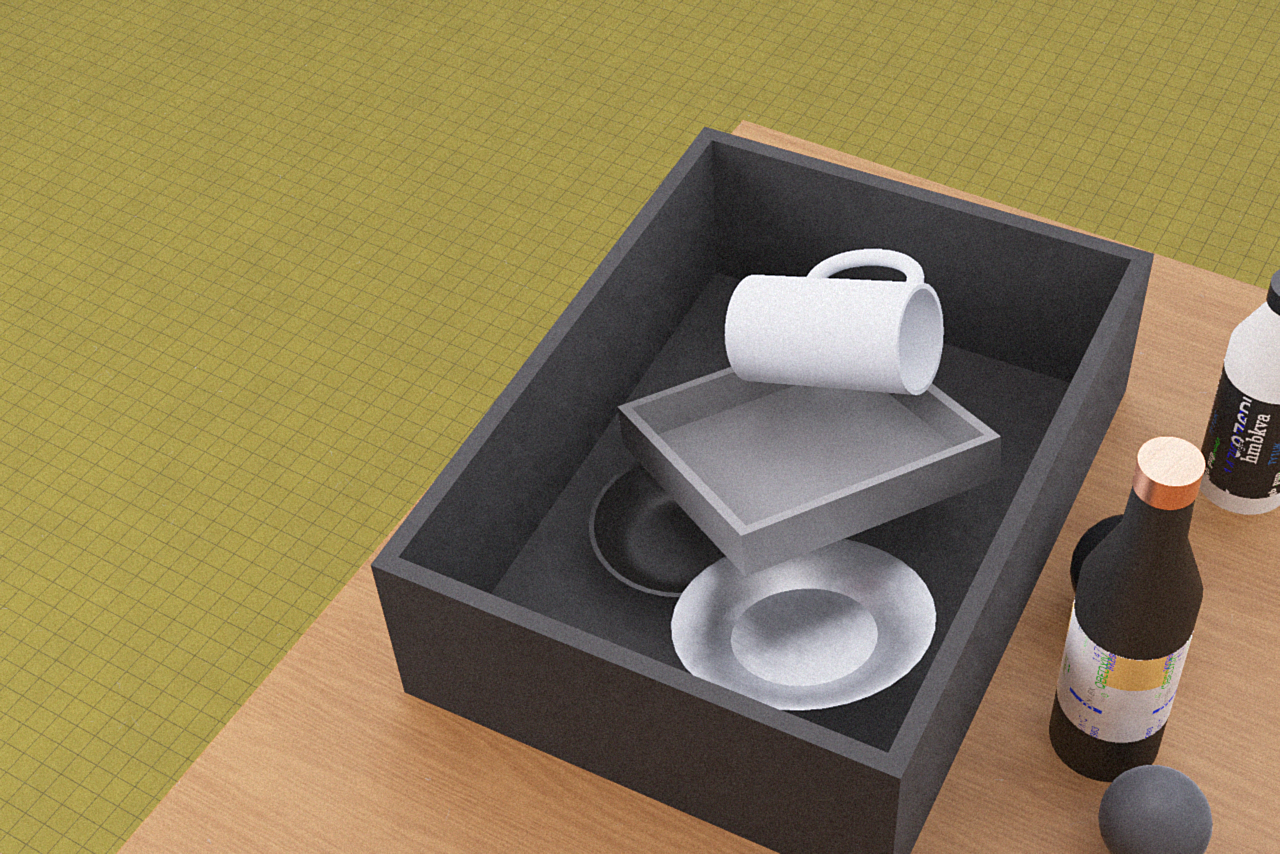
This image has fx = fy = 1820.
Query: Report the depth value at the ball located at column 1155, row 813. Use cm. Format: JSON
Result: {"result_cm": 91.4}
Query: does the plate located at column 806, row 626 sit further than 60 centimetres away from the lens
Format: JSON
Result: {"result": true}
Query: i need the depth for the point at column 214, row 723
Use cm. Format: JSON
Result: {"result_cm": 176.5}
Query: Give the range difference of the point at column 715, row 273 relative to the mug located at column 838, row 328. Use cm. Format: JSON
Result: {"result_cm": 20.5}
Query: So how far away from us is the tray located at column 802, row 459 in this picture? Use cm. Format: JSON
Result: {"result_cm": 110.2}
